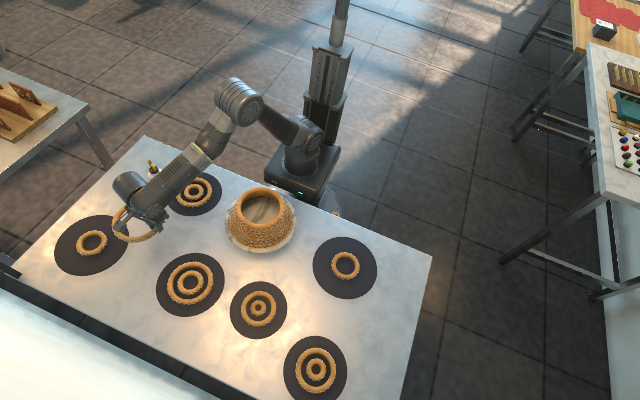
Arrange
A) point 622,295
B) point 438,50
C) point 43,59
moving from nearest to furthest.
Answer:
1. point 622,295
2. point 43,59
3. point 438,50

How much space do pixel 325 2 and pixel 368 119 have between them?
180.5 cm

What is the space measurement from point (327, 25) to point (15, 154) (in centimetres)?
301.6

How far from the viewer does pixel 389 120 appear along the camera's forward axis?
9.211 ft

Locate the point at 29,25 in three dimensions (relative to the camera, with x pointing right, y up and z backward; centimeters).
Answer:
(-251.1, 150.8, -288.2)

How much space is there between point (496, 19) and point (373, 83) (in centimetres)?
216.1

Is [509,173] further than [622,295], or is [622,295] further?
[509,173]

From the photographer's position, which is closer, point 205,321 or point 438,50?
point 205,321

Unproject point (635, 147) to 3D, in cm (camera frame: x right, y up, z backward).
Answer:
(153.8, 25.6, -162.6)

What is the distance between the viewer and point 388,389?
1.02m

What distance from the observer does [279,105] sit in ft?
8.99

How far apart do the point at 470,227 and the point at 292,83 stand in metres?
1.86

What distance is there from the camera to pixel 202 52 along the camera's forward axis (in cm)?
297.7

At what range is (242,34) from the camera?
3.19 metres

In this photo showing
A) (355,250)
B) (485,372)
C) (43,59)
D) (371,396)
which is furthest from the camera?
(43,59)

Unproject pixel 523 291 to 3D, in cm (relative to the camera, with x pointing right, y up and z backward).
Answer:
(129.2, -58.1, -211.7)

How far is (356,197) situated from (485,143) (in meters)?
1.31

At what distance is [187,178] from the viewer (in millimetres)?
891

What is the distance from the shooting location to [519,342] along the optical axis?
1.94m

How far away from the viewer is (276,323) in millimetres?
1082

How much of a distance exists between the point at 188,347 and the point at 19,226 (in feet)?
5.43

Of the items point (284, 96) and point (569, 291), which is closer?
point (569, 291)

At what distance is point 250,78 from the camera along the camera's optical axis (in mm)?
2872
